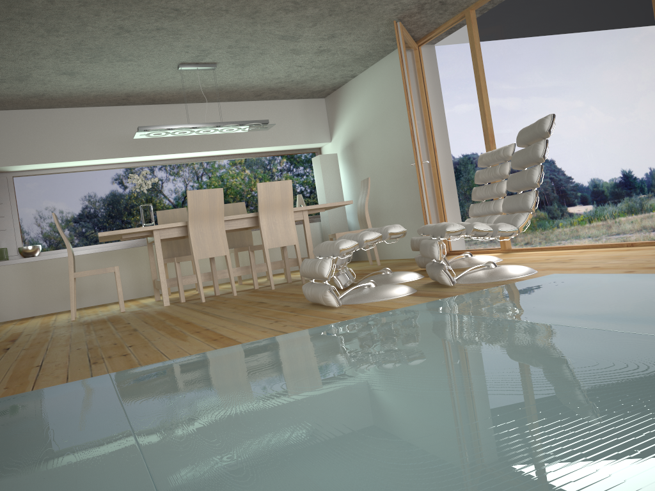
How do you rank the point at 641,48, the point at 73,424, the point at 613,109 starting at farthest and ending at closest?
the point at 613,109 > the point at 641,48 > the point at 73,424

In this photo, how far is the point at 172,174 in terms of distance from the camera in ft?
25.8

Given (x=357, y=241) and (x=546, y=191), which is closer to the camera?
(x=357, y=241)

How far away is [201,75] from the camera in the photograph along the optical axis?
21.2ft

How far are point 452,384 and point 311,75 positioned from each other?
6.15 metres

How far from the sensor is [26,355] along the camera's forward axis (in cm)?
333

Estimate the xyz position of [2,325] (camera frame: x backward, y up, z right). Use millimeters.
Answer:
(-5925, -1017, -3399)

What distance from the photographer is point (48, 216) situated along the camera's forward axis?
7.17m

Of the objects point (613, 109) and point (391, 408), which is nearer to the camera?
point (391, 408)

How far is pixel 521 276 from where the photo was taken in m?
3.49

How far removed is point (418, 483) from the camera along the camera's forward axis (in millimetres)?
959

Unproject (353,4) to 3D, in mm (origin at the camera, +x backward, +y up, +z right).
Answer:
(-5088, 2014, 232)

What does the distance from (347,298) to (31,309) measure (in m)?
4.80

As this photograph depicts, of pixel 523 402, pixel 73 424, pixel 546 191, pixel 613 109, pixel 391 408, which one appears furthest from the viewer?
pixel 546 191

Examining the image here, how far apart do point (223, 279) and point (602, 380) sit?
6.60 meters

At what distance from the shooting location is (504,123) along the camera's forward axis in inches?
212

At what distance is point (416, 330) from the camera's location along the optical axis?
7.52ft

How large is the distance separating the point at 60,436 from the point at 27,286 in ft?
19.1

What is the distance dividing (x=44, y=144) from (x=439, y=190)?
473 centimetres

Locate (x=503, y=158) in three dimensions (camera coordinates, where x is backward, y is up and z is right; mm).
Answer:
(-4876, 599, 1515)

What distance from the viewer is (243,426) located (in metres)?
1.40

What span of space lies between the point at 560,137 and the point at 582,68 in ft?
1.90

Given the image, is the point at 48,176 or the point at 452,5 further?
the point at 48,176
